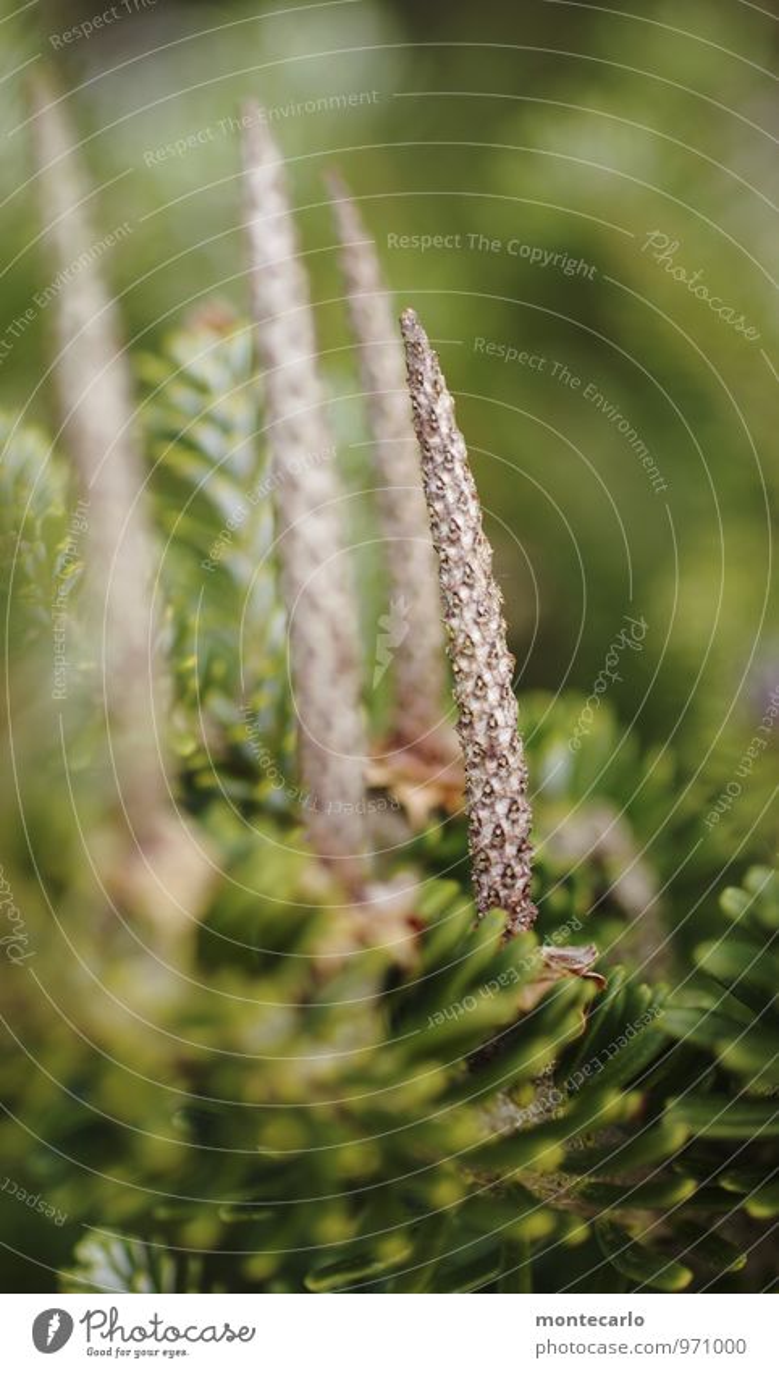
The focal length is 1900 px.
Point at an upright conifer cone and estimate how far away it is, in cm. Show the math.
Position in the image: (117, 536)
Edges: (39, 76), (168, 930)
Span in pixels = sqrt((168 - 39)^2 + (930 - 76)^2) = 864 px
Actual span: about 6.0 cm
Distance from the camera = focal length * actual span / span in pixels = 1900 * 6.0 / 864 = 13.2 cm
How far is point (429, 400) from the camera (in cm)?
11.3
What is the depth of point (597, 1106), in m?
0.120
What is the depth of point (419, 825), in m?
0.131
